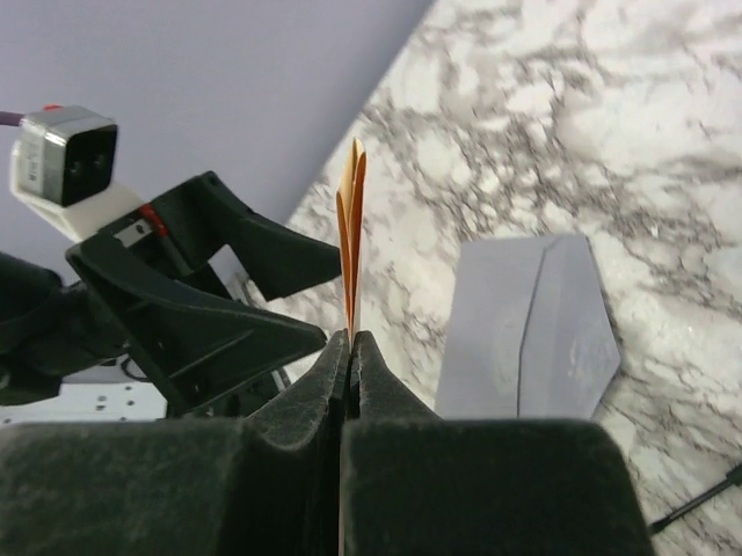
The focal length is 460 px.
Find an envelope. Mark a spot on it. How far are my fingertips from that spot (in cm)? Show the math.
Where the fingertips would meet: pixel (356, 340), depth ≈ 14.9 cm
Envelope: pixel (531, 350), depth ≈ 39.8 cm
Forward = object depth - fingertip depth = 39.8 - 14.9 = 24.9 cm
Right of the fingertips ≈ 14.4 cm
Down from the fingertips ≈ 4.1 cm
Total distance = sqrt(forward^2 + right^2 + down^2) = sqrt(24.9^2 + 14.4^2 + 4.1^2) = 29.1 cm
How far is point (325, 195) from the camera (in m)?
0.69
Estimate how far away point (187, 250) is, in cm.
28.1
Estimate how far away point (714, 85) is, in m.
0.36
